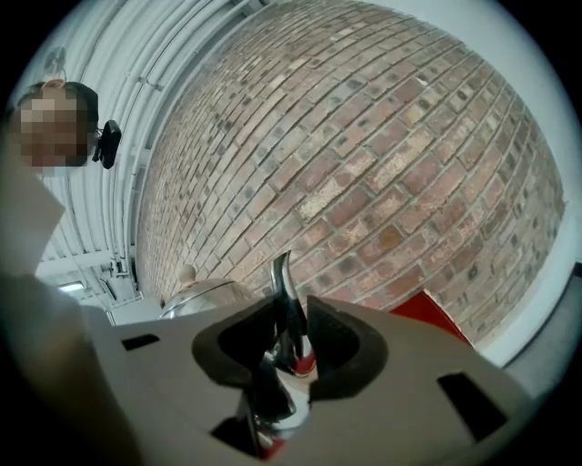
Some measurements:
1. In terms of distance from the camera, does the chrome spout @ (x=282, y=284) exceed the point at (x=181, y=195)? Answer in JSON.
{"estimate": false}
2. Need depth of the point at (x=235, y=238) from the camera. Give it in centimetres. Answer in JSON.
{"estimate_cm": 45.9}
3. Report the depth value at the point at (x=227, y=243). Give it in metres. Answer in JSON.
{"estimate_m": 0.477}
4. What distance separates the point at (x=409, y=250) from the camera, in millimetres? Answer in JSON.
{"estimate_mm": 255}
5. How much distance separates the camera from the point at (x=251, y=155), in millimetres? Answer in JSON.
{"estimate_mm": 399}
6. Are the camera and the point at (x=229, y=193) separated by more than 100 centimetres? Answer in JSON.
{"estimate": false}
